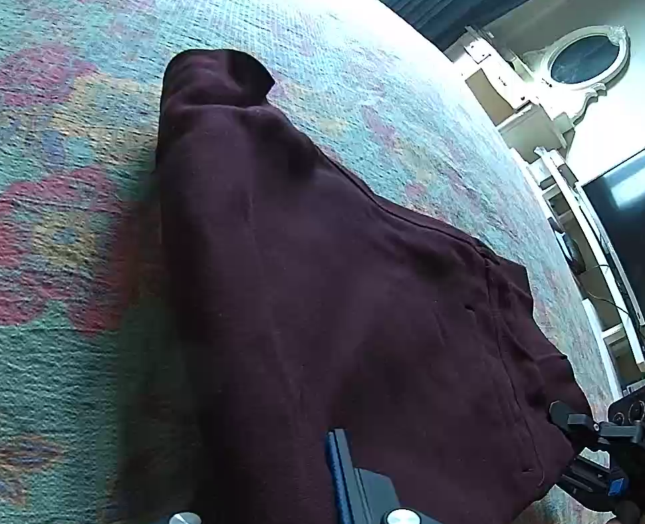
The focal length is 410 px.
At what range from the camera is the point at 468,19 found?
237.5 cm

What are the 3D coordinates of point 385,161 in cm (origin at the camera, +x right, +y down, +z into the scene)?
(5.0, -8.0, 31.6)

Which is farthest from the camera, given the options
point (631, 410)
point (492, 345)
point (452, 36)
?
point (452, 36)

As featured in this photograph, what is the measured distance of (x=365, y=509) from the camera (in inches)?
3.02

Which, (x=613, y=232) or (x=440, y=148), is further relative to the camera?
(x=613, y=232)

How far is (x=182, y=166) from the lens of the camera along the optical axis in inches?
4.25

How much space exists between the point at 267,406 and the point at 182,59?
15.2 centimetres

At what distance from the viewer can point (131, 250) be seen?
0.12m

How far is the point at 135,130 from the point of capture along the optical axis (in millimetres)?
158

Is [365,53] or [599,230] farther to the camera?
[599,230]

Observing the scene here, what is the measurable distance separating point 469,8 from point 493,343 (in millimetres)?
2938

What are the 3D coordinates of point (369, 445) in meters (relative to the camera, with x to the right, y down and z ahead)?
(0.017, 0.062, 0.130)

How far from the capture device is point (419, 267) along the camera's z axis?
0.639ft

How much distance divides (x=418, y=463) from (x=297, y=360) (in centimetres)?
6.3

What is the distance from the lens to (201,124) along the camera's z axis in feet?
0.40

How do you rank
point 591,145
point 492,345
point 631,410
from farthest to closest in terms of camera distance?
point 591,145, point 631,410, point 492,345

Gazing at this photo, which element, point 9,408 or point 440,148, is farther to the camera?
point 440,148

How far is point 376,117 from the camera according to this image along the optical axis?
0.37 meters

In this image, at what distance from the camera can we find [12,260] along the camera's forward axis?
0.09 m

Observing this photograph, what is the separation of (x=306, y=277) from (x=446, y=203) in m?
0.26

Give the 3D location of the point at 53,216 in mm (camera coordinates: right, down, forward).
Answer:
(-85, -18, 111)

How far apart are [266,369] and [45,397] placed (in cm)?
5.9
